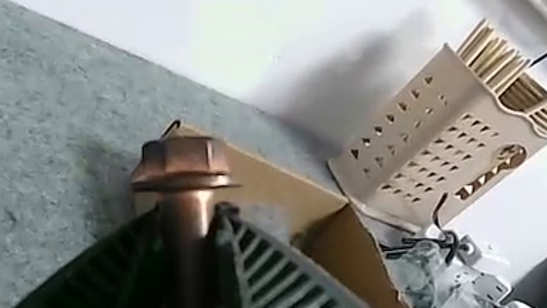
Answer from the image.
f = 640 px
Q1. Does the beige perforated holder measure less than 33 cm from side to side? Reply YES or NO.
A1. YES.

Q2. How far does the beige perforated holder lie from the point of view of this shot in centimeters? Number only.
A2. 55.9

Q3. Distance of the beige perforated holder @ (446, 136) relative to the copper hex-head bolt @ (184, 170) in centimeters? Number only.
A3. 49.6

